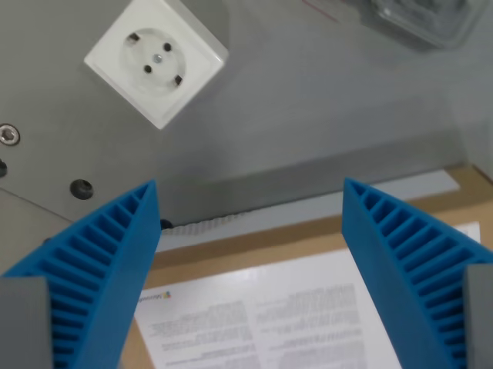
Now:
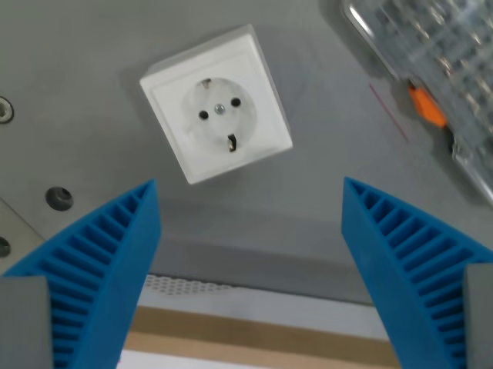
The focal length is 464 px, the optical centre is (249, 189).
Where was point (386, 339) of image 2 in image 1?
hidden
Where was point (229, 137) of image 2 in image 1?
[176, 78]
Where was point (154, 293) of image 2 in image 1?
[183, 237]
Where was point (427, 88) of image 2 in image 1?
out of view
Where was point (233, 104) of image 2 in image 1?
[165, 49]
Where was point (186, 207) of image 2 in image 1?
[181, 158]
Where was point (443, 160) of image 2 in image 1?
[374, 23]
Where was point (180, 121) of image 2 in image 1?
[127, 79]
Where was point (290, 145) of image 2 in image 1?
[222, 62]
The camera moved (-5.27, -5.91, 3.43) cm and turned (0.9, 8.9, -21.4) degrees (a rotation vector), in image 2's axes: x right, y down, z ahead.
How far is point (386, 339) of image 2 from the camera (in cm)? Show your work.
In image 1: hidden, so can't triangulate
Depth by eye: about 31.3 cm
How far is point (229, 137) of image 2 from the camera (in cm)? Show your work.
In image 1: (176, 78)
Lens distortion: small
With the camera's turn undone = (176, 78) rotated by (-0.9, -8.9, 21.4) degrees = (148, 49)
Shift in y = 49 - 137 = -88 px
Pixels from centre = 49 - 189 = -140 px
Depth = (focal length * move down - pixels from centre * move ahead) / shift = (464 * (-5.91) - (-140) * 3.43) / (-88) = (-2742.24 - (-480.2)) / (-88) = -2262.04 / (-88) = 25.7 cm
